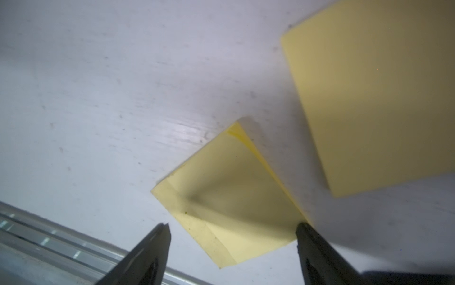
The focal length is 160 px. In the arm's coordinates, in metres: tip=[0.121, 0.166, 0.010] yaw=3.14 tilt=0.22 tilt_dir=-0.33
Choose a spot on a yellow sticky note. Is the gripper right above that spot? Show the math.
Yellow sticky note: pixel (225, 195)
Where the gripper would land: (231, 223)
Offset right in the image ≈ -0.004 m
Offset up in the image ≈ 0.020 m
Image right, in the arm's axes = (cos(yaw), sin(yaw)) = (cos(3.14), sin(3.14)) = (-1.000, 0.002)
Image up, in the arm's axes = (-sin(yaw), cos(yaw)) = (-0.002, -1.000)
Move = offset right · image right + offset up · image up = -0.004 · (-1.000, 0.002) + 0.020 · (-0.002, -1.000) = (0.004, -0.020) m
New position = tip + move = (0.121, 0.166) + (0.004, -0.020) = (0.125, 0.146) m
Length of the move = √(0.004² + (-0.020)²) = 0.02040 m
Lined up (within 0.02 m)? 0.02040 ≥ 0.02, so no
